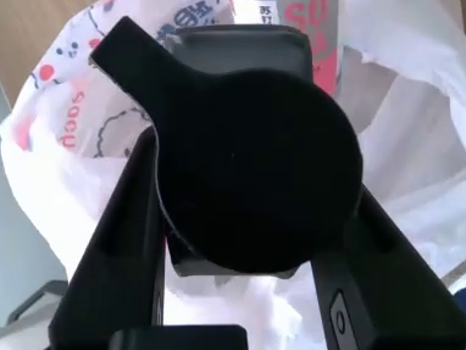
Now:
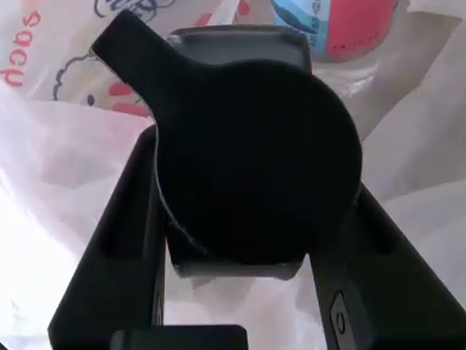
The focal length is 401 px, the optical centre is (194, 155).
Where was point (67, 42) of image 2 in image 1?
[104, 107]
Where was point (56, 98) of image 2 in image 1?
[100, 151]
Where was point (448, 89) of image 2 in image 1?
[390, 127]
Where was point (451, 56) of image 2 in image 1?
[393, 100]
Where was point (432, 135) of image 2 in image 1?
[378, 164]
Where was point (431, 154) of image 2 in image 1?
[377, 178]
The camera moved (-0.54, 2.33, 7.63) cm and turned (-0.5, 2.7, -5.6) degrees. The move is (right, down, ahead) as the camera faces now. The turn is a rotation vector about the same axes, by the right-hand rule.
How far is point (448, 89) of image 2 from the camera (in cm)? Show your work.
Match in image 1: (390, 127)
Lens distortion: small
Corrected for the turn = (390, 127) rotated by (0.5, -2.7, 5.6) degrees = (369, 142)
Shift in x = 369 - 448 = -79 px
Pixels from centre = 369 - 194 = 175 px
Depth = (focal length · move right - pixels from centre · move ahead) / shift = (401 · (-0.54) - 175 · 7.63) / (-79) = (-216.54 - 1335.25) / (-79) = -1551.79 / (-79) = 19.6 cm
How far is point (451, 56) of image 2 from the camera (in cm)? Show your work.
Match in image 1: (393, 100)
Lens distortion: small
Corrected for the turn = (393, 100) rotated by (0.5, -2.7, 5.6) degrees = (375, 116)
Shift in x = 375 - 451 = -76 px
Pixels from centre = 375 - 194 = 181 px
Depth = (focal length · move right - pixels from centre · move ahead) / shift = (401 · (-0.54) - 181 · 7.63) / (-76) = (-216.54 - 1381.03) / (-76) = -1597.57 / (-76) = 21.0 cm
